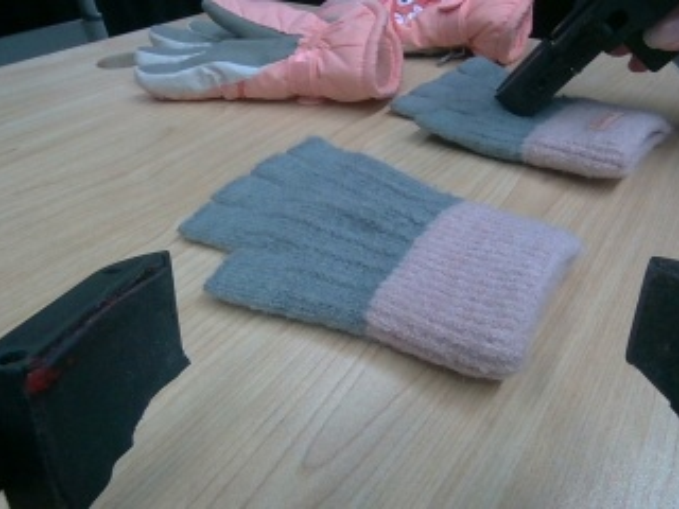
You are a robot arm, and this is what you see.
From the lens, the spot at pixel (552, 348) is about fifteen centimetres away.
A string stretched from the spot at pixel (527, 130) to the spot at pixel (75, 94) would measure thirty-four centimetres.
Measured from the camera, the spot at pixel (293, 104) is thirty-three centimetres away.
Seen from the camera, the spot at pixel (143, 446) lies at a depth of fourteen centimetres.
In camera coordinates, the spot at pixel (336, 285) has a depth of seventeen centimetres.
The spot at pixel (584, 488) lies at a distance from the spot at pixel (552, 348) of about five centimetres.
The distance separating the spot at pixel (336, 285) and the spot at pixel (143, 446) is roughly eight centimetres.
